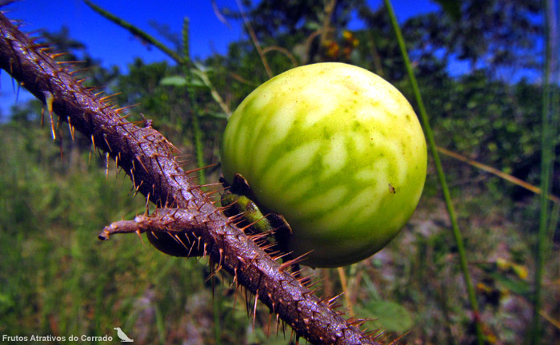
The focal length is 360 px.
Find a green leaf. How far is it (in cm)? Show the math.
Position in the image: (386, 315)
Endpoints: (356, 307), (411, 323)
Span in pixels = sqrt((411 - 356)^2 + (323 - 307)^2) = 57 px
Physical span ≈ 4.0 cm
Distance = focal length * physical span / span in pixels = 360 * 4.0 / 57 = 25.3 cm
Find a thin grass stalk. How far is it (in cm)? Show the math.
Position in the image: (192, 102)
Endpoints: (186, 17), (203, 184)
Span in pixels = sqrt((203 - 186)^2 + (184 - 17)^2) = 168 px
Physical span ≈ 9.0 cm
Distance = focal length * physical span / span in pixels = 360 * 9.0 / 168 = 19.3 cm
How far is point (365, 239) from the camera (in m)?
0.150
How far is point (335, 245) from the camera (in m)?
0.151
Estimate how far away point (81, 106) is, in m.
0.135
